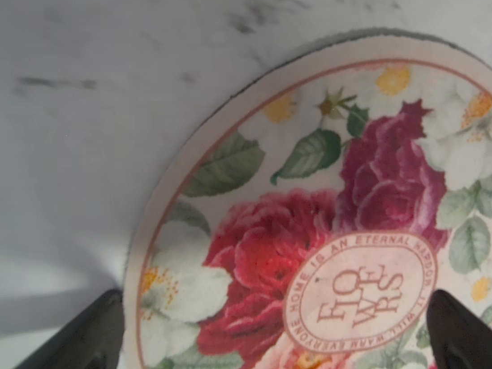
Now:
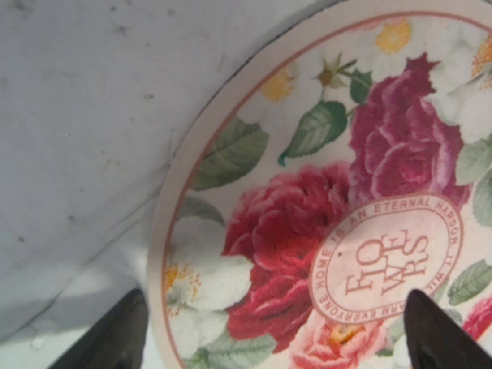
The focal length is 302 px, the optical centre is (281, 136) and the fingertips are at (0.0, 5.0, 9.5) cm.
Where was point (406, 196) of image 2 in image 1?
[387, 232]
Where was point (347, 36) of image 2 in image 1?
[351, 72]
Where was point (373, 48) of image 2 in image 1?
[373, 87]
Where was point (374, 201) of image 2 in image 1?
[357, 232]
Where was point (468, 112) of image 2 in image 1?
[454, 161]
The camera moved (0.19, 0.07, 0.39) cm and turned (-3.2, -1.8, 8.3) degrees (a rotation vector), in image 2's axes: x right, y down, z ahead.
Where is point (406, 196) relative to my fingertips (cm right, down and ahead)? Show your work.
Match in image 1: (387, 232)
Lens distortion: small
Corrected for the turn = (387, 232) rotated by (3.2, 1.8, -8.3) degrees = (408, 198)
Parallax in x = 408 - 406 = 2 px, too small to triangulate
Estimated depth: about 11.5 cm
Right of the camera = (x - centre x) * depth / focal length = (406 - 281) * 11.5 / 302 = 4.8 cm
Down from the camera = (y - centre y) * depth / focal length = (196 - 136) * 11.5 / 302 = 2.3 cm
From the fingertips = (right, down, depth) - fingertips = (4.8, 2.3, 11.5) - (0.0, 5.0, 9.5) = (4.8, -2.7, 2.0) cm
Would the fingertips close on that exact spot? no
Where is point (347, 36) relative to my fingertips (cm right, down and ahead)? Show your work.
Match in image 1: (351, 72)
Lens distortion: small
Corrected for the turn = (351, 72) rotated by (3.2, 1.8, -8.3) degrees = (351, 43)
Parallax in y = 43 - 36 = 7 px, too small to triangulate
Estimated depth: about 9.0 cm
Right of the camera: about 2.0 cm
Down from the camera: about -2.8 cm
From the fingertips = (right, down, depth) - fingertips = (2.0, -2.8, 9.0) - (0.0, 5.0, 9.5) = (2.0, -7.8, -0.5) cm
Would the fingertips close on that exact spot? no
